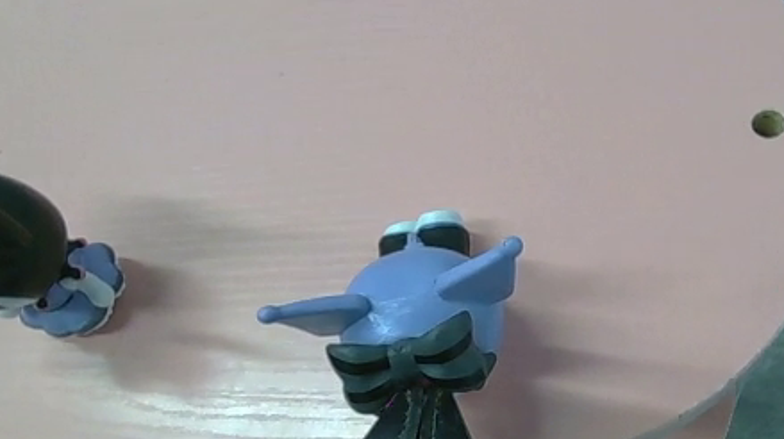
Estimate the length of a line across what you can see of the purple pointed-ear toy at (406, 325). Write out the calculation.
True size ≈ 4.2 cm
Edges: (335, 370), (521, 253)
Size in the image = √((521 - 335)² + (370 - 253)²) = 220 px
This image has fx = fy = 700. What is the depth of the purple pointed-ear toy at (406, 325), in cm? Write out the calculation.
Distance = focal length × true size / size in the image = 700 × 4.2 / 220 = 13.4 cm
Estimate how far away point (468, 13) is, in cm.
21.4
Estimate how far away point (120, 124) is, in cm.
22.8
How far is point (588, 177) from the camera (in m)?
0.183
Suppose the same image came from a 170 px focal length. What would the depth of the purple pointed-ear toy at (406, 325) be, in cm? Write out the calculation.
Distance = focal length × true size / size in the image = 170 × 4.2 / 220 = 3.2 cm
